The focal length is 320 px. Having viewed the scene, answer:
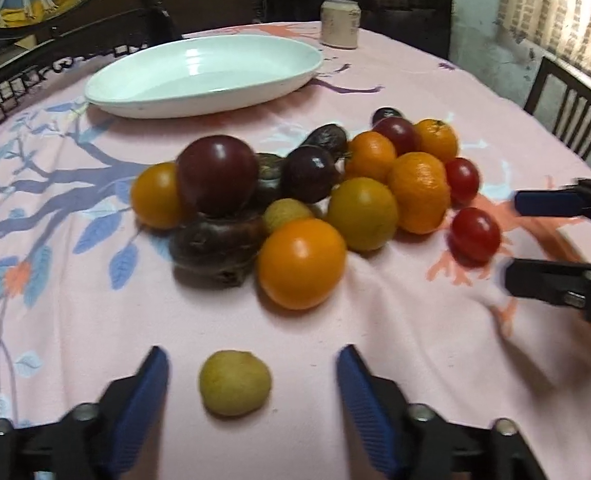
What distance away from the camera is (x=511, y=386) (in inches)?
4.47

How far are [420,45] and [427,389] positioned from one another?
2.016 m

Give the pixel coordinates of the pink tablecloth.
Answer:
(45, 353)

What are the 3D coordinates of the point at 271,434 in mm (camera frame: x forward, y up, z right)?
(101, -71, -7)

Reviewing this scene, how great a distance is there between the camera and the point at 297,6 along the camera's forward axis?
38.68 inches

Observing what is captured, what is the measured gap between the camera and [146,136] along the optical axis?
9.15 inches

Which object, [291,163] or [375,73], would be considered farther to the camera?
[375,73]

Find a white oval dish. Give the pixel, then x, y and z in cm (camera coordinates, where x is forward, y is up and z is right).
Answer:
(199, 77), at (32.2, 19.3, -10.4)

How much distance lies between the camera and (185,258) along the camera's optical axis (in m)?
0.125

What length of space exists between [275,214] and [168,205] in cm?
5.4

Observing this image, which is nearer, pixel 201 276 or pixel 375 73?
pixel 201 276

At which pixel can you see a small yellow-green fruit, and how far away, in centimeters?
(234, 383), 9.8 centimeters

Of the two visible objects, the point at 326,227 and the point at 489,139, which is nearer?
the point at 326,227

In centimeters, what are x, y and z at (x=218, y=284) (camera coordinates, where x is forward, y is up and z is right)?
(14.3, -2.1, -3.6)

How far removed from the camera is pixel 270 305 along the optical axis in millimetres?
139

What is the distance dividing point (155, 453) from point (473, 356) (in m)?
0.143

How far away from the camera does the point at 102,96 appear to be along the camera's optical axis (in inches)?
10.07

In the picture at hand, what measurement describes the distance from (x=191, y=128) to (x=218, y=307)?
0.560ft

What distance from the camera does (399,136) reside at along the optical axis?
0.199 m

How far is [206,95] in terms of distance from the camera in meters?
0.208
